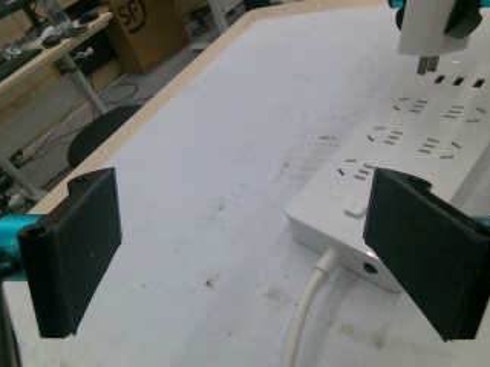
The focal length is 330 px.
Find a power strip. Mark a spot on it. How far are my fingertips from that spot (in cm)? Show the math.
Where the fingertips would meet: pixel (241, 205), depth ≈ 11.4 cm
Power strip: pixel (435, 133), depth ≈ 24.4 cm
Ahead = object depth − fingertip depth = 24.4 − 11.4 = 13.0 cm
Right of the fingertips ≈ 15.5 cm
Down from the fingertips ≈ -4.4 cm
Straight-line distance = √(ahead² + right² + down²) = √(13.0² + 15.5² + (-4.4)²) = 20.7 cm
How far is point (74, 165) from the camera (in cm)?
99.6
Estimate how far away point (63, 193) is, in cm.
43.7
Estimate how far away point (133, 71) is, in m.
2.733
